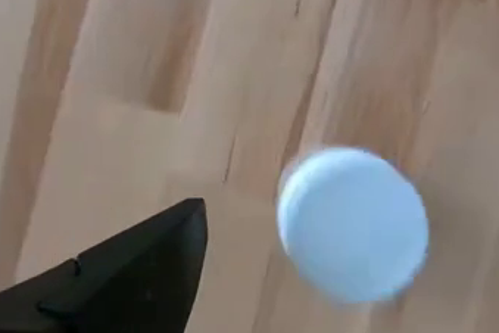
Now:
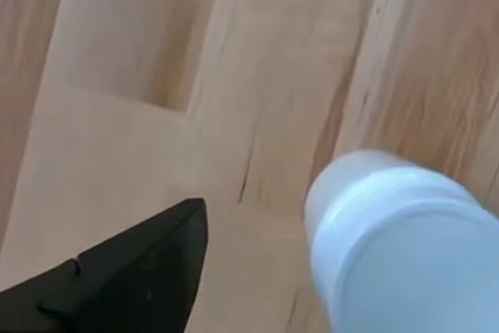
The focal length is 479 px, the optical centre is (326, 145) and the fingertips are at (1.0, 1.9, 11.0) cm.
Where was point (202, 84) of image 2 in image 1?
[194, 92]
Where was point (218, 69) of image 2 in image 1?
[208, 79]
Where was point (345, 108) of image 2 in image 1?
[308, 111]
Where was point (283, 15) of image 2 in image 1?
[260, 37]
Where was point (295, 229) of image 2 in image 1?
[268, 207]
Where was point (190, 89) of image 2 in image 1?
[185, 94]
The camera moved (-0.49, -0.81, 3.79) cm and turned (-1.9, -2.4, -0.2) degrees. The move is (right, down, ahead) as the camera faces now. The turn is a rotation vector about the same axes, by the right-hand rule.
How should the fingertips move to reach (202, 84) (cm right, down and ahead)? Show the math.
Same point in image 1: (194, 92)
Lens distortion: small
Without the rotation = (194, 92) rotated by (1.9, 2.4, 0.2) degrees = (215, 76)
Shift in x = 215 − 202 = 13 px
Pixels from centre = 215 − 326 = -111 px
Depth = (focal length × move right − pixels from centre × move ahead) ÷ shift = (479 × (-0.49) − (-111) × 3.79) ÷ 13 = (-234.71 − (-420.69)) ÷ 13 = 185.98 ÷ 13 = 14.3 cm
Right of the camera = (x − centre x) × depth ÷ focal length = (202 − 326) × 14.3 ÷ 479 = -3.7 cm
Down from the camera = (y − centre y) × depth ÷ focal length = (84 − 145) × 14.3 ÷ 479 = -1.8 cm
Offset = (right, down, depth) − fingertips = (-3.7, -1.8, 14.3) − (1.0, 1.9, 11.0) = (-4.7, -3.7, 3.3) cm
Is that point where the fingertips would close? no
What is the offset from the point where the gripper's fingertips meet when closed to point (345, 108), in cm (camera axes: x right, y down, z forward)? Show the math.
Same point in image 1: (308, 111)
Lens distortion: small
Without the rotation = (308, 111) rotated by (1.9, 2.4, 0.2) degrees = (328, 95)
Shift in x = 328 − 345 = -17 px
Pixels from centre = 328 − 326 = 2 px
Depth = (focal length × move right − pixels from centre × move ahead) ÷ shift = (479 × (-0.49) − 2 × 3.79) ÷ (-17) = (-234.71 − 7.58) ÷ (-17) = -242.29 ÷ (-17) = 14.3 cm
Right of the camera = (x − centre x) × depth ÷ focal length = (345 − 326) × 14.3 ÷ 479 = 0.6 cm
Down from the camera = (y − centre y) × depth ÷ focal length = (108 − 145) × 14.3 ÷ 479 = -1.1 cm
Offset = (right, down, depth) − fingertips = (0.6, -1.1, 14.3) − (1.0, 1.9, 11.0) = (-0.4, -3.0, 3.3) cm
Is that point where the fingertips would close? no
